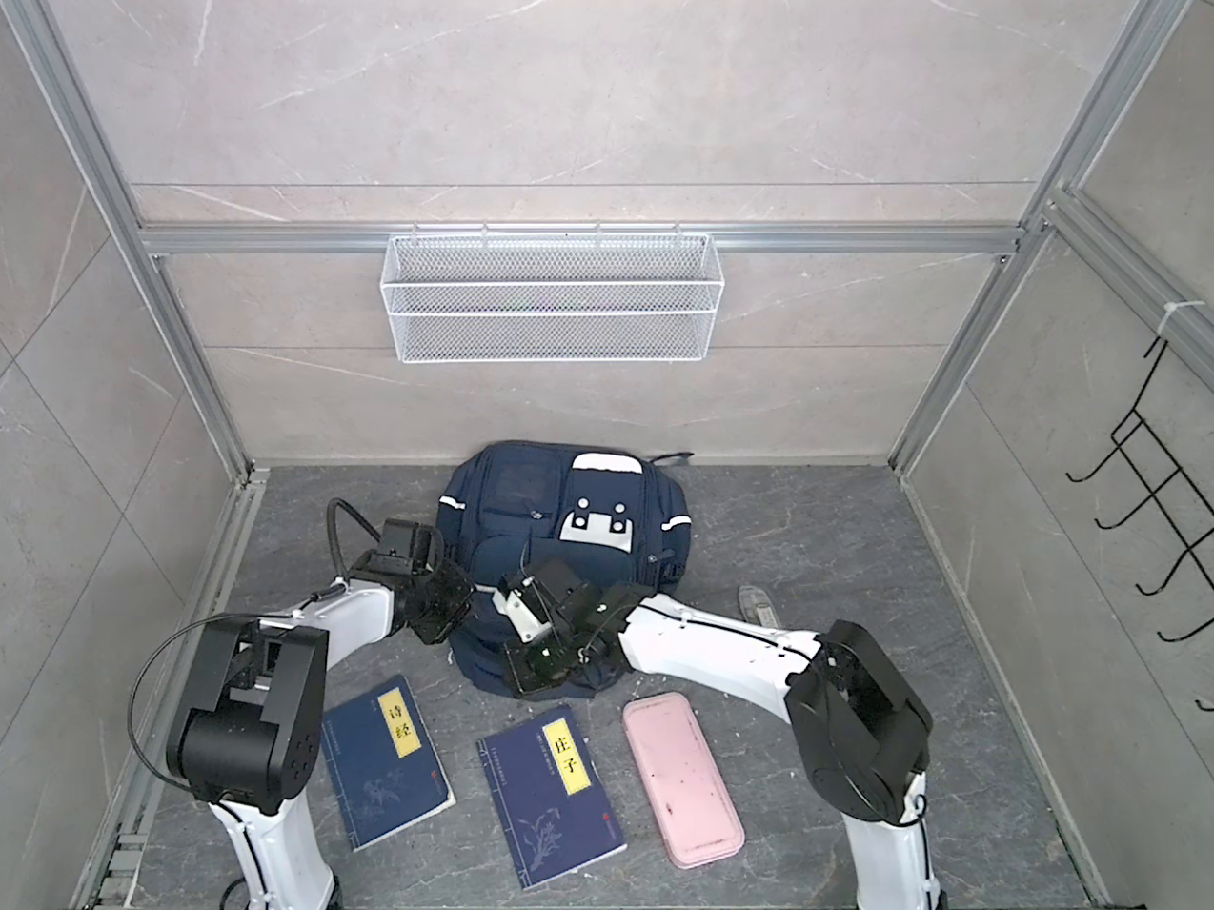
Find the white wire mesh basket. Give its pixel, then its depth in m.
(557, 306), 0.901 m
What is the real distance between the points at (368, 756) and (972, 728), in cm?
79.7
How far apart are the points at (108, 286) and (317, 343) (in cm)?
28.0
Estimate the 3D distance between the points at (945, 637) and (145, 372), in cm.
121.2
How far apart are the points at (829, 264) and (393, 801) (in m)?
0.935
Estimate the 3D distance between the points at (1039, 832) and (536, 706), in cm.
63.4
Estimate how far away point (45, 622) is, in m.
0.789
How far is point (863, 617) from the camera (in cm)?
103.7
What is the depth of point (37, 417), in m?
0.778
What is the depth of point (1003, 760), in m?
0.899
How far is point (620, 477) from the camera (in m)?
1.138
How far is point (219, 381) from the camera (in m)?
1.140
